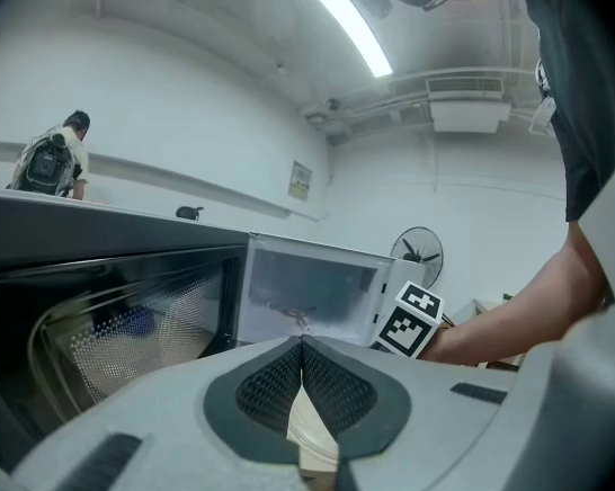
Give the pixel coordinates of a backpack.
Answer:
(51,166)

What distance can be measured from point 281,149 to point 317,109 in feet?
2.903

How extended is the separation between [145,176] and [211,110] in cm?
99.8

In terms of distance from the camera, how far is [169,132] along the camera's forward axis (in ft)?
3.943

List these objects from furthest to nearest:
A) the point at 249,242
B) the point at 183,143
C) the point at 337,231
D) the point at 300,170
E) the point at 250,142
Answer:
the point at 337,231, the point at 300,170, the point at 250,142, the point at 183,143, the point at 249,242

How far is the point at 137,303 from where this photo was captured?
0.077 metres

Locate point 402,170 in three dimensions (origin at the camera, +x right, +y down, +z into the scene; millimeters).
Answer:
(1398, -1098, 2249)

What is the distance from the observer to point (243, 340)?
32.3cm

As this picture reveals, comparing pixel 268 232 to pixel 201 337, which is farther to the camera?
pixel 268 232

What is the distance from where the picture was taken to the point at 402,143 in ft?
7.404

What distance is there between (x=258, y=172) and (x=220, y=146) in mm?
573

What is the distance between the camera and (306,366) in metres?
0.092

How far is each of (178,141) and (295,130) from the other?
1.700m

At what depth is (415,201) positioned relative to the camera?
2111 mm

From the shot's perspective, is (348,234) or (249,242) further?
(348,234)

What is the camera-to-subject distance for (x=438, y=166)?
1.918m

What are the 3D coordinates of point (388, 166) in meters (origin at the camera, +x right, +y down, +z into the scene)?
(1.244, -1.221, 2.397)

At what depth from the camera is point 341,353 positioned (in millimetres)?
81
